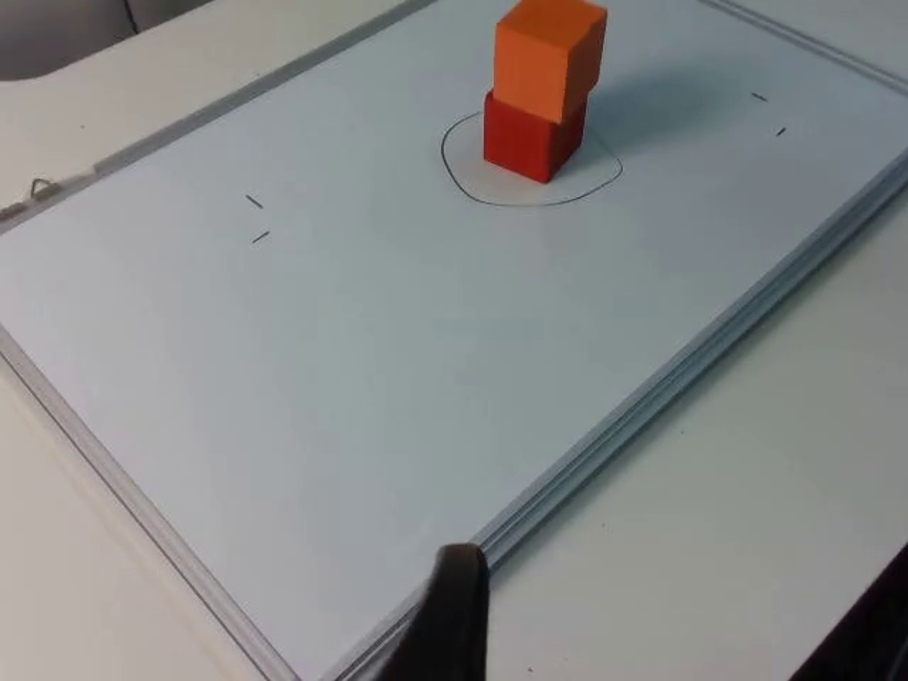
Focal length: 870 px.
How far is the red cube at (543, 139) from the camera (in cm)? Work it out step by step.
True span ≈ 6.5 cm
Edges: (484, 133), (578, 143)
Span in pixels = sqrt((578 - 484)^2 + (143 - 133)^2) = 95 px
Distance from the camera = focal length * true span / span in pixels = 870 * 6.5 / 95 = 59.5 cm
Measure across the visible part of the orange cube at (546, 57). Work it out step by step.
True span ≈ 6.7 cm
Edges: (496, 51), (600, 65)
Span in pixels = sqrt((600 - 496)^2 + (65 - 51)^2) = 105 px
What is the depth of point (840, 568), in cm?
41.2
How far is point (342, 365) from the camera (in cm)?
48.6
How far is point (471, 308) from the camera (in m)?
0.51
